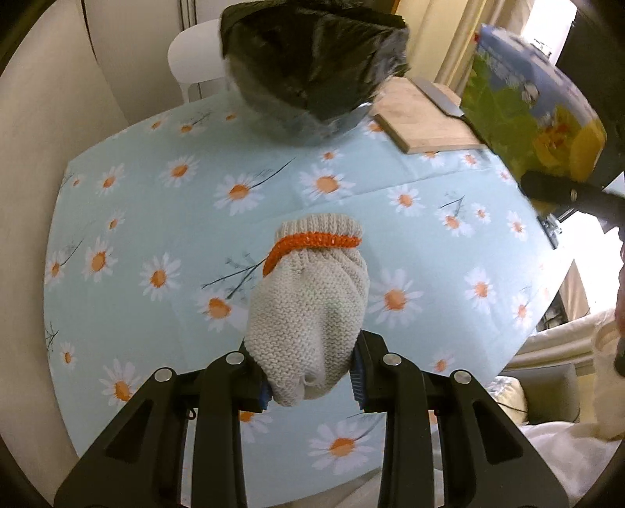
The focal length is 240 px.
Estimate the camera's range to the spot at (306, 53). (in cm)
It's roughly 16.4 cm from the lens.
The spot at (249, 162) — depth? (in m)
I'd say 0.286 m.
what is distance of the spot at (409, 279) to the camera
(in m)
Estimated at 0.245 m.
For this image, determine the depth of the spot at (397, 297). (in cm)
Approximately 23.5 cm.
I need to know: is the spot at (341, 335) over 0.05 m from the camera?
yes
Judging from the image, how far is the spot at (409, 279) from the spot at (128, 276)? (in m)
0.311 m
